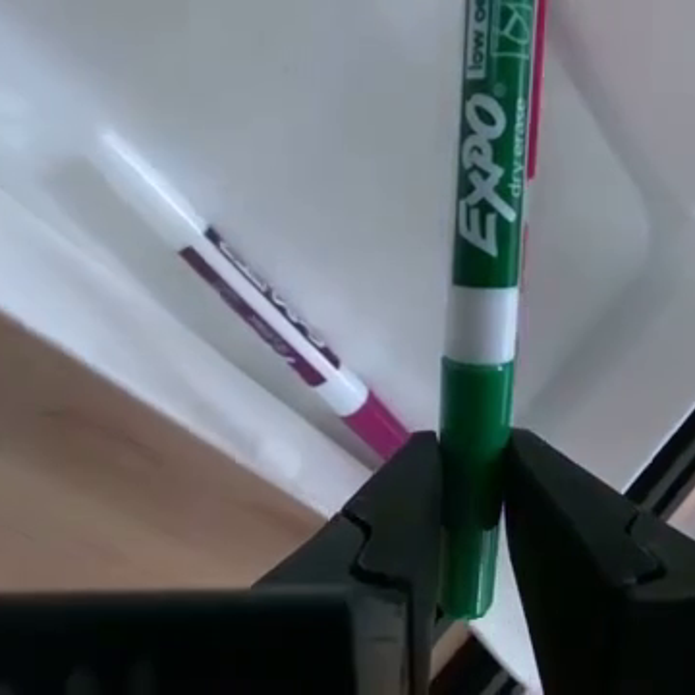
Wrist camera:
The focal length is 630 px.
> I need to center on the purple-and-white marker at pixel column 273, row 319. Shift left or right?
left
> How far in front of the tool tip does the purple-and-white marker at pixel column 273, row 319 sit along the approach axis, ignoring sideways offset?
about 0.063m
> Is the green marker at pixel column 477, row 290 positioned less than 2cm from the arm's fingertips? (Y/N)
N
